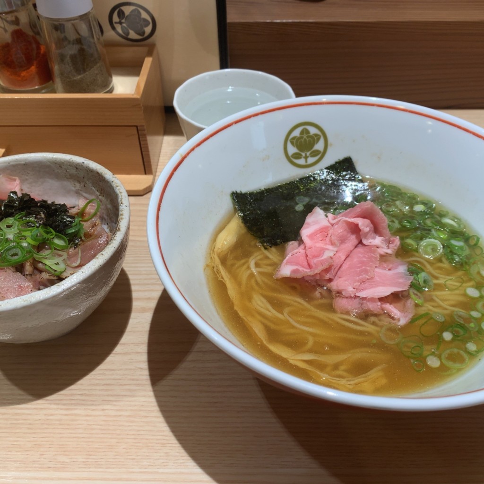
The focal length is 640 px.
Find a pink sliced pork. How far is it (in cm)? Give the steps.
Location: (351, 262)
Opposite edges: (302, 227), (412, 305)
Span in the image = √((412 − 302)² + (305 − 227)²) = 135 px
Actual span ≈ 7.2 cm
Distance = focal length × actual span ÷ span in the image = 640 × 7.2 ÷ 135 = 34.1 cm
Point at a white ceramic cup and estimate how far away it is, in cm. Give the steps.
Location: (224, 96)
Opposite edges: (175, 109), (285, 82)
Span in the image = √((285 − 175)² + (109 − 82)²) = 113 px
Actual span ≈ 7.9 cm
Distance = focal length × actual span ÷ span in the image = 640 × 7.9 ÷ 113 = 44.7 cm
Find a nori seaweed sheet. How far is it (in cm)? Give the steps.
Location: (299, 201)
Opposite edges: (243, 222), (361, 177)
Span in the image = √((361 − 243)² + (222 − 177)²) = 126 px
Actual span ≈ 7.6 cm
Distance = focal length × actual span ÷ span in the image = 640 × 7.6 ÷ 126 = 38.6 cm
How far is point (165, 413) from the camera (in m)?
0.32
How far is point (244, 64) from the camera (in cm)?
46.7
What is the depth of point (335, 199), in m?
0.39
